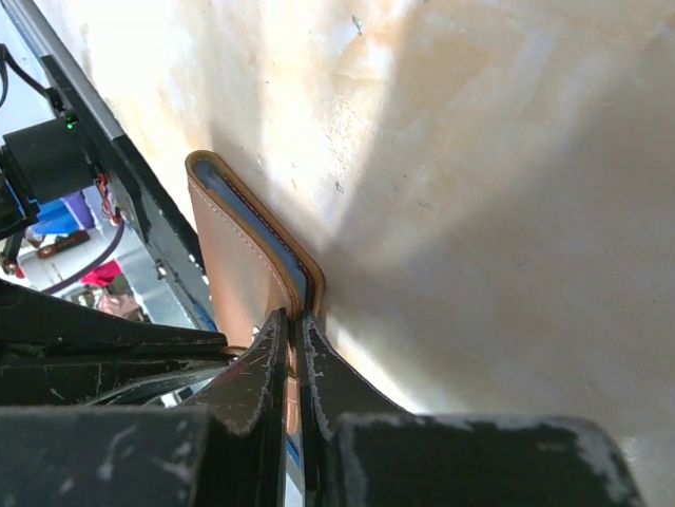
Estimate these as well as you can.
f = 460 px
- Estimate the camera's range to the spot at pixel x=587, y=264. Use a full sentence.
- The distance between the lens and the spot at pixel x=587, y=264 is 68 millimetres.
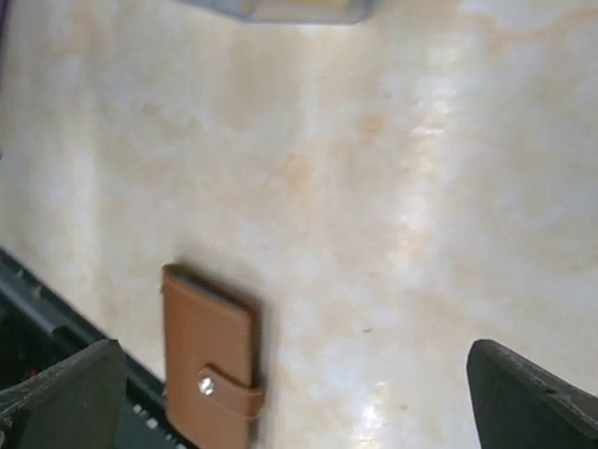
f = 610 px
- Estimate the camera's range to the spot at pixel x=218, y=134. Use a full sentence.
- The distance between the lens and the spot at pixel x=218, y=134 is 316 millimetres.
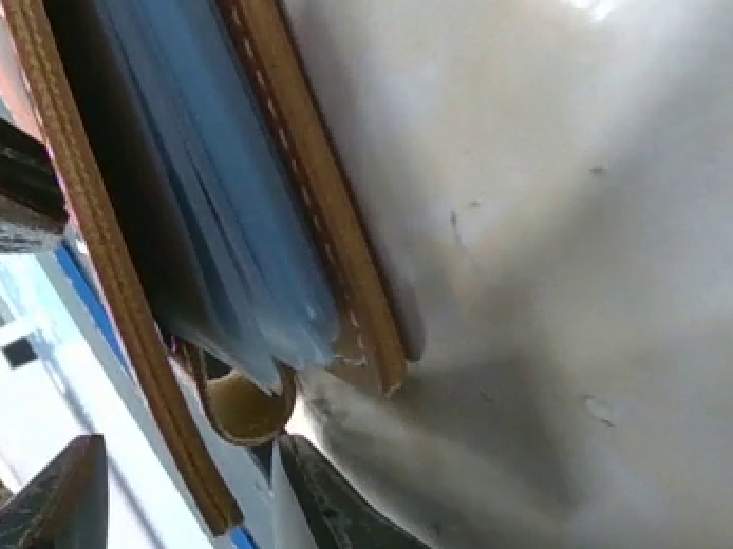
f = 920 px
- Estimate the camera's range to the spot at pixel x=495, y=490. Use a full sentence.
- The distance between the lens and the spot at pixel x=495, y=490 is 97 millimetres.
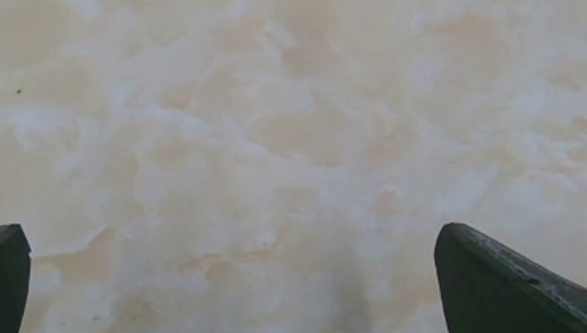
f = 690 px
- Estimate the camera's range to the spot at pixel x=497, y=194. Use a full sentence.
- The distance between the lens and the spot at pixel x=497, y=194 is 231 millimetres.
